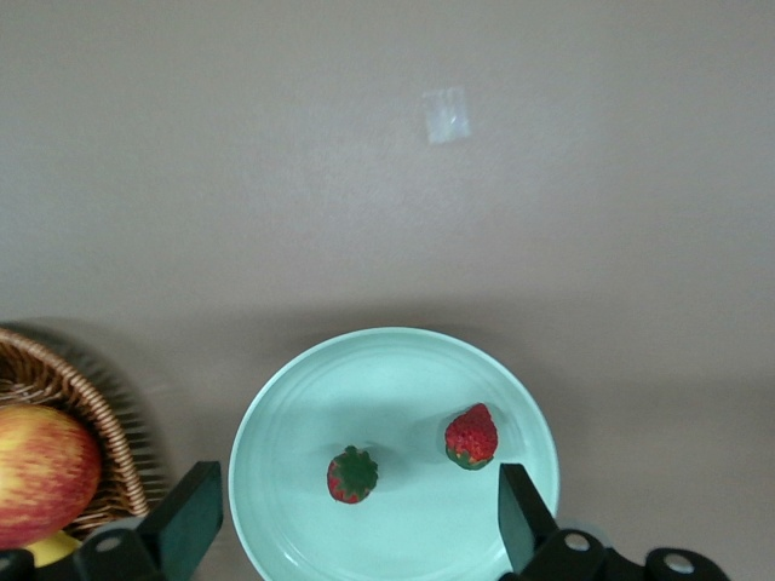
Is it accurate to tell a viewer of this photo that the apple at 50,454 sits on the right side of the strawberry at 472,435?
no
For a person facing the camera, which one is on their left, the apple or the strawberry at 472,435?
the strawberry
